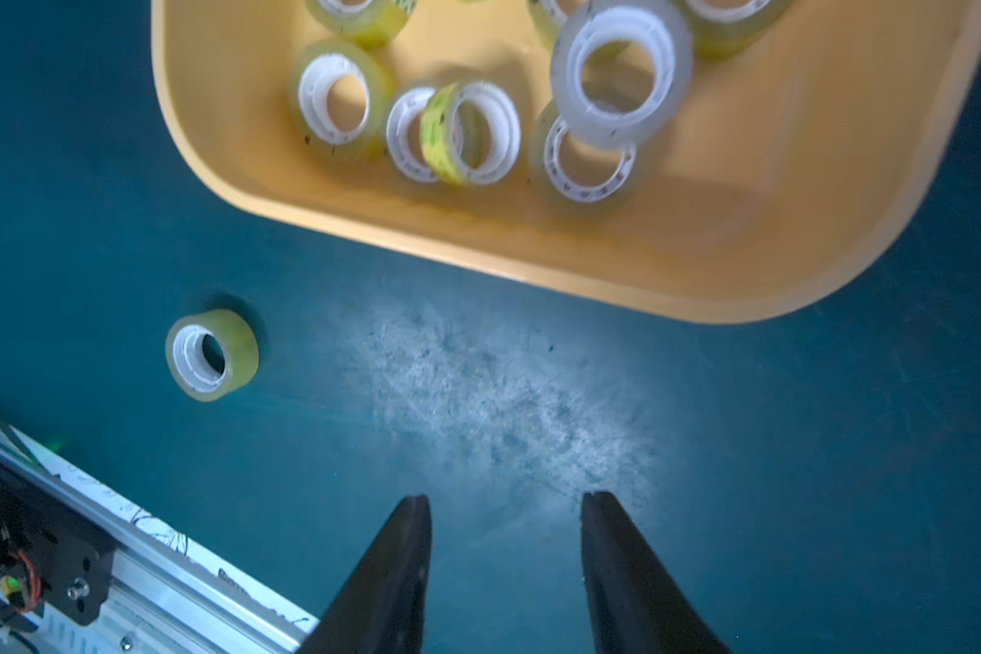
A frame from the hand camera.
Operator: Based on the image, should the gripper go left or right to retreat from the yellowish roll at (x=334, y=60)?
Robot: right
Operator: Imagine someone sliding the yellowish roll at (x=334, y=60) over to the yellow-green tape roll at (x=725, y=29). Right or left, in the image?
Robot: right
